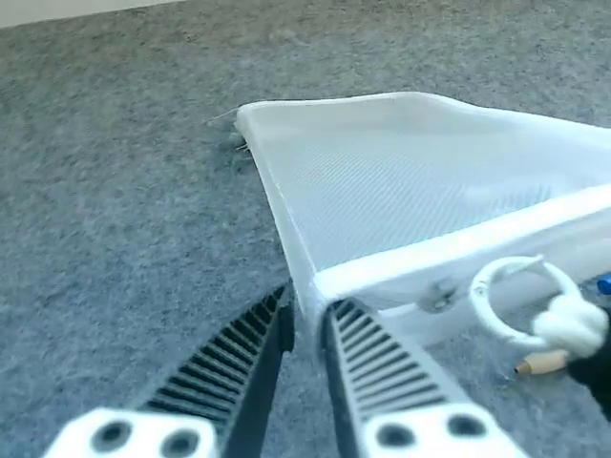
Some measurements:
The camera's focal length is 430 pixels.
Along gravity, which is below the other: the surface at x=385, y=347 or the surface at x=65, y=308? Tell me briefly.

The surface at x=65, y=308 is lower.

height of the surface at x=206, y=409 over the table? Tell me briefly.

Its height is 118 millimetres.

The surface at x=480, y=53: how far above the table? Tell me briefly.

It's 0 millimetres up.

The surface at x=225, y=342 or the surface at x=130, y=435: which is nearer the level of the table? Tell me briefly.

The surface at x=225, y=342 is lower.

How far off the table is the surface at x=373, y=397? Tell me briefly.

It's 116 millimetres up.

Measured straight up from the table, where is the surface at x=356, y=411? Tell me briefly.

It's 119 millimetres up.

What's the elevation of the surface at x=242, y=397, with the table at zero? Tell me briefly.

It's 116 millimetres up.

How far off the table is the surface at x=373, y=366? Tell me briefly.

Its height is 110 millimetres.

